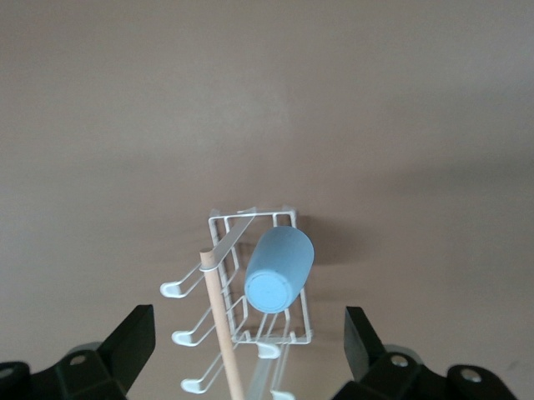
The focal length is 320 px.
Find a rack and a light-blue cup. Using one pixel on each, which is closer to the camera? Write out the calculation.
Rack: at (239, 325), depth ≈ 53.3 cm
Light-blue cup: at (280, 262), depth ≈ 34.7 cm
Depths: 34.7 < 53.3
Answer: light-blue cup
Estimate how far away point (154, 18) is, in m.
0.444
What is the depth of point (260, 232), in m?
0.500
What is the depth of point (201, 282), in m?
0.555
